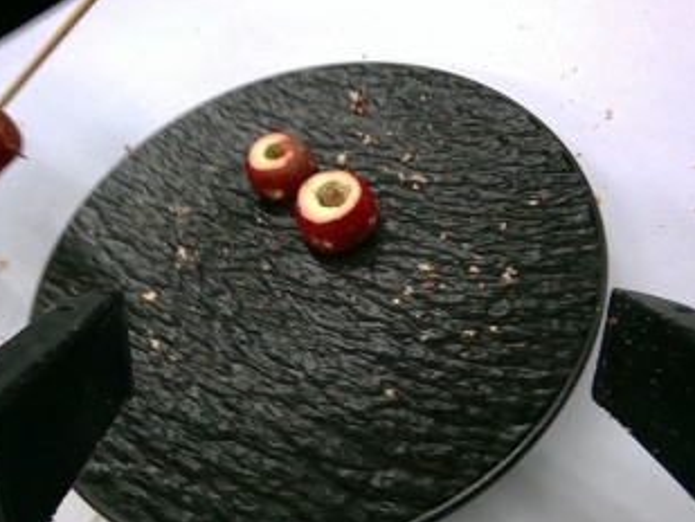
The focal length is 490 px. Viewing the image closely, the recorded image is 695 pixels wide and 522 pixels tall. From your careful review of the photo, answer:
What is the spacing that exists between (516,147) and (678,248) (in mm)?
64

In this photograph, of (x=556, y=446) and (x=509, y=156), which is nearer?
(x=556, y=446)

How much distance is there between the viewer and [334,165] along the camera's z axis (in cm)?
21.5

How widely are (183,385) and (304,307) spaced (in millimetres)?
50

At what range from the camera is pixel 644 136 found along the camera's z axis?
0.203 m

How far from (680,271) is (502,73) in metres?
0.126

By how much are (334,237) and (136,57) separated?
25.9cm

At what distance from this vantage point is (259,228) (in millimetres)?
204

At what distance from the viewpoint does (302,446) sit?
0.142 metres

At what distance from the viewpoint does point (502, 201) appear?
0.178 metres

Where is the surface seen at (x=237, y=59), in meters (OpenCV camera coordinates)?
(-0.070, -0.128, 0.305)

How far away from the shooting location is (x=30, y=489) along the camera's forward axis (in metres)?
0.059

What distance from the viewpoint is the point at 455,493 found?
0.119 metres

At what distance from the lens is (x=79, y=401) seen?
7.1 cm

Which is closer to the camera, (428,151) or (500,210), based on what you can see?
(500,210)

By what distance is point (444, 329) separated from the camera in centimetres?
15.7

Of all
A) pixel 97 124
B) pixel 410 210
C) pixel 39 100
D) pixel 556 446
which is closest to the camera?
pixel 556 446

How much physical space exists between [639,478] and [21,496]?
0.474 feet

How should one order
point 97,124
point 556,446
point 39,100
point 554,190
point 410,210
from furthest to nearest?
point 39,100 → point 97,124 → point 410,210 → point 554,190 → point 556,446

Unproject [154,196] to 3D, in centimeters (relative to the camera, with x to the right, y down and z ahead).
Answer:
(-9.0, -3.0, 22.0)

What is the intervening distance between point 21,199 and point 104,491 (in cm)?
20.4

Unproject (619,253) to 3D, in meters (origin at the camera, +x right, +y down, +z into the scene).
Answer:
(0.094, -0.003, 0.176)

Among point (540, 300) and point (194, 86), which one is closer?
point (540, 300)
